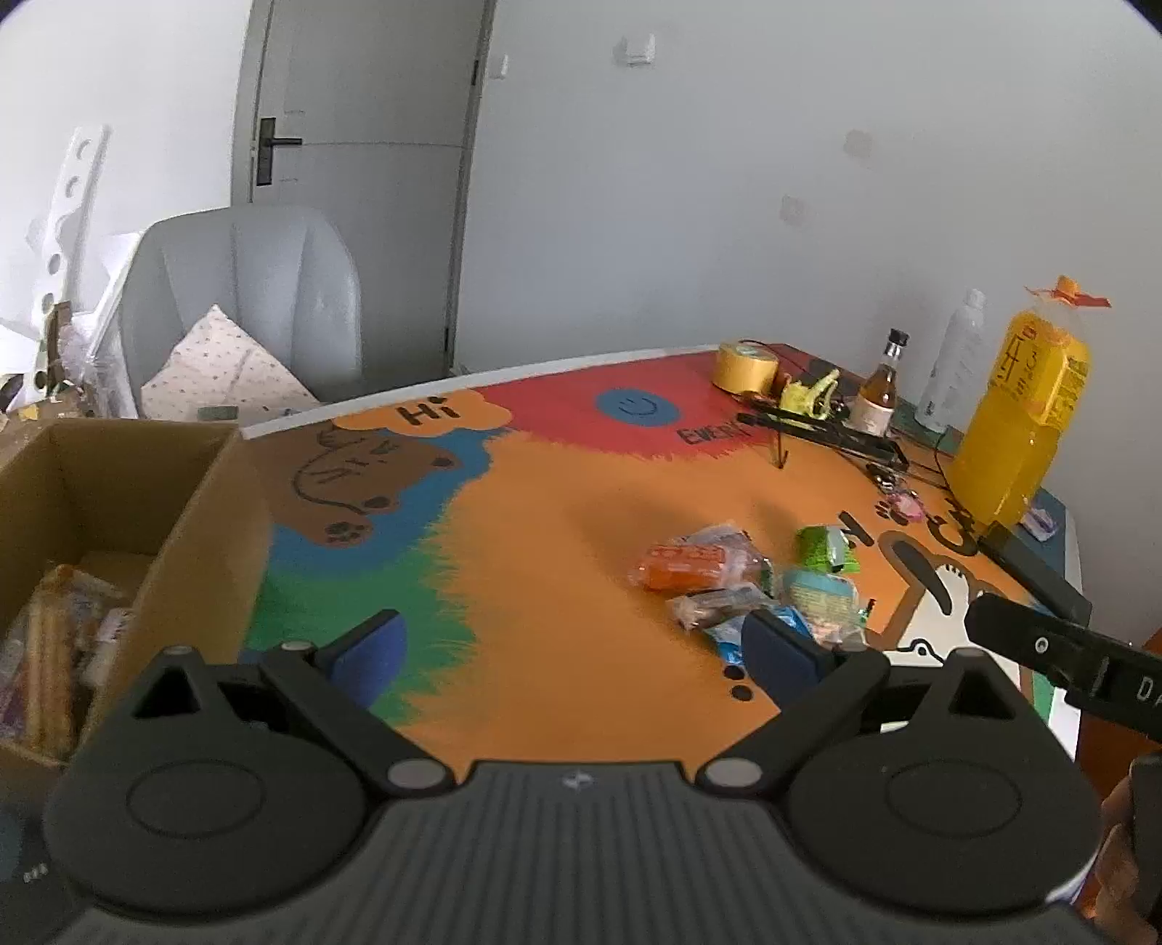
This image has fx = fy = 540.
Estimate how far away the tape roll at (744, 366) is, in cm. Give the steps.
Actual size ≈ 7.7 cm
Edge pixels: (715, 363), (775, 375)
Size in pixels = sqrt((775 - 715)^2 + (375 - 363)^2) = 61 px
Depth = focal length * actual size / size in pixels = 540 * 7.7 / 61 = 68.2 cm
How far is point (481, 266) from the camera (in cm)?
181.7
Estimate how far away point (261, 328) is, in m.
0.863
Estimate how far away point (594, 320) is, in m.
1.441
